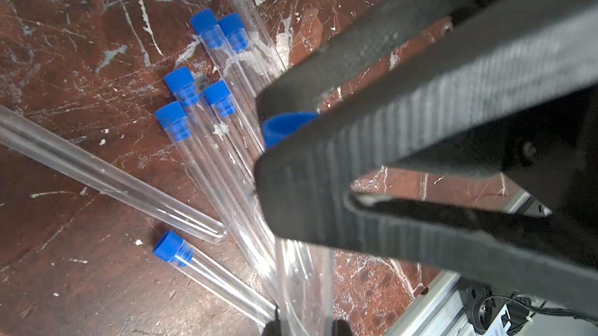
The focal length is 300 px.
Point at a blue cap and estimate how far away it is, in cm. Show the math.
Position in the image: (172, 250)
Endpoints: (159, 240), (190, 261)
Size in pixels = √((190 - 159)² + (261 - 240)²) = 37 px
Physical size ≈ 2.2 cm
Depth = focal length × physical size / size in pixels = 300 × 2.2 / 37 = 17.8 cm
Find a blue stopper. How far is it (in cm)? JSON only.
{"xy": [216, 93], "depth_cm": 19.4}
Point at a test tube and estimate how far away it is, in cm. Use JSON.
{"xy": [67, 161], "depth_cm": 16.2}
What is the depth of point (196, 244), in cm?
19.7
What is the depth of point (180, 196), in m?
0.19
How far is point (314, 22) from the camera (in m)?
0.25
